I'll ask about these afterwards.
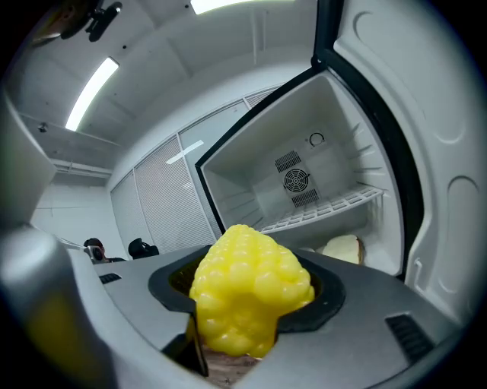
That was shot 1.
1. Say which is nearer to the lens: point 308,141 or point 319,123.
Point 319,123
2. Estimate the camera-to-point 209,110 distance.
54.9 in
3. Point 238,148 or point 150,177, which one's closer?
Point 238,148
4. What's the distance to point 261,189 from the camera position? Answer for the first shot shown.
17.6 in
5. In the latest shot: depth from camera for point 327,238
12.4 in
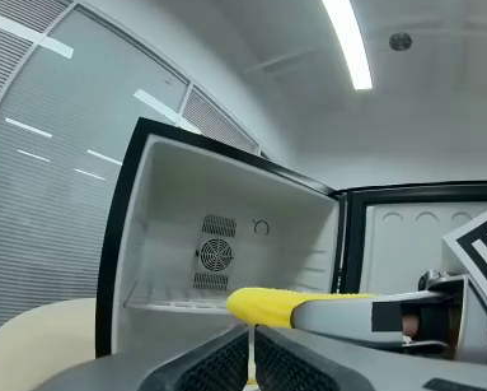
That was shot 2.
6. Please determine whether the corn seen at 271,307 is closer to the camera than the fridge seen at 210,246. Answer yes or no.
Yes
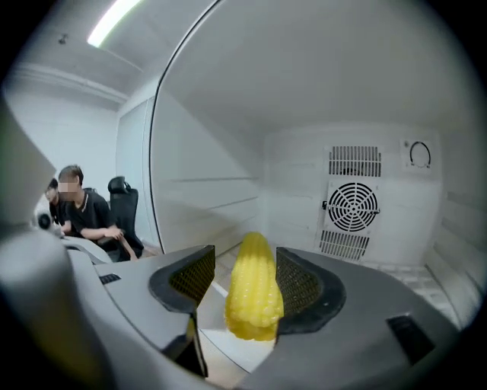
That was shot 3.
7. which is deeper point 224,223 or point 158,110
Point 224,223
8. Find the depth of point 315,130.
6.3 in
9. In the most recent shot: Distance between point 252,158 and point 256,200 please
3.3 in
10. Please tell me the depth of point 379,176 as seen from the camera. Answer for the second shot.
85.7 in
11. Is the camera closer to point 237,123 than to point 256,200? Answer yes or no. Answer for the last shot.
Yes
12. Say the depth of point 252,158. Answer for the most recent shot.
8.2 in
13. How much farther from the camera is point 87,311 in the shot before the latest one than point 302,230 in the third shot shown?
11.8 in
